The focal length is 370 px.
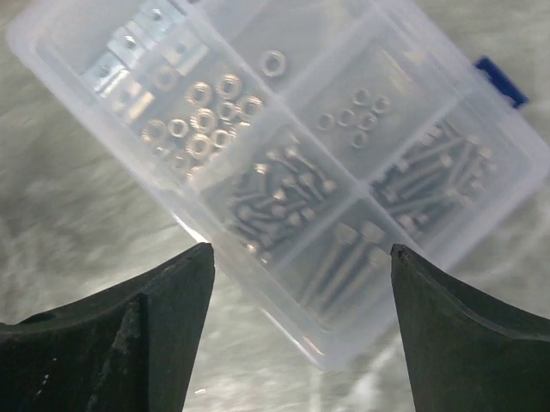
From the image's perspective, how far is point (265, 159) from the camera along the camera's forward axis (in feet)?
0.647

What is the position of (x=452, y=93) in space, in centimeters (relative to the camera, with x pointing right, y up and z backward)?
(9.2, 5.8, -18.4)

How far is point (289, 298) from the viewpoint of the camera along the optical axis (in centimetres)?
19.9

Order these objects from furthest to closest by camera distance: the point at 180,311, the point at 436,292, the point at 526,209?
1. the point at 526,209
2. the point at 180,311
3. the point at 436,292

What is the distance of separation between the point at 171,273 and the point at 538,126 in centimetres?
18.9

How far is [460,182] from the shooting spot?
0.185 meters

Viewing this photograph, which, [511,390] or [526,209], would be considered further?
[526,209]

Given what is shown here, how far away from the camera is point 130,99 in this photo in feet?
0.670

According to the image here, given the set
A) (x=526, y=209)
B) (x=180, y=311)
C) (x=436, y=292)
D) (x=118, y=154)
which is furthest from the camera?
(x=118, y=154)

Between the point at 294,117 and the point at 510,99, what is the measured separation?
0.113m

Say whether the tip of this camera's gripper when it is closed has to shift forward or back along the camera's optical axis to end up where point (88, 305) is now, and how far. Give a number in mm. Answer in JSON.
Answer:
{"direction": "back", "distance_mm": 60}

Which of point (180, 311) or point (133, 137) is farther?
point (133, 137)

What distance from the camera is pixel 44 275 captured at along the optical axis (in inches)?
8.51

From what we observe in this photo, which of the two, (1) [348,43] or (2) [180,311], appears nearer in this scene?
(2) [180,311]

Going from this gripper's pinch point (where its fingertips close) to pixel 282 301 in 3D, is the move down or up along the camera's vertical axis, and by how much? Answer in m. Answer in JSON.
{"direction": "down", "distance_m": 0.033}

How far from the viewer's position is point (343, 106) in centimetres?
19.1

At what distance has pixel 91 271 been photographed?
0.213 m

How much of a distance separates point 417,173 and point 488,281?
0.226 ft

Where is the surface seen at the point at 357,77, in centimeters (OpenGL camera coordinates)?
(4.3, 6.7, -19.0)

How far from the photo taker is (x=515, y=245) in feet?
0.599

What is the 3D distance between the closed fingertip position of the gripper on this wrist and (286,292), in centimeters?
5.7

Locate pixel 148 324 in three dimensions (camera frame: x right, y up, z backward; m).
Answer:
(-0.031, -0.029, -0.094)

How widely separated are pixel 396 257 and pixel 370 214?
0.060 m

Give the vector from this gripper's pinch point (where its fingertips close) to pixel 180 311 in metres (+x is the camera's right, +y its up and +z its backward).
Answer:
(-0.039, -0.013, 0.035)

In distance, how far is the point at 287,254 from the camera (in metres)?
0.198

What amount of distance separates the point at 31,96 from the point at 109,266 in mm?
100

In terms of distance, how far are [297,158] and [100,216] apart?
0.362 feet
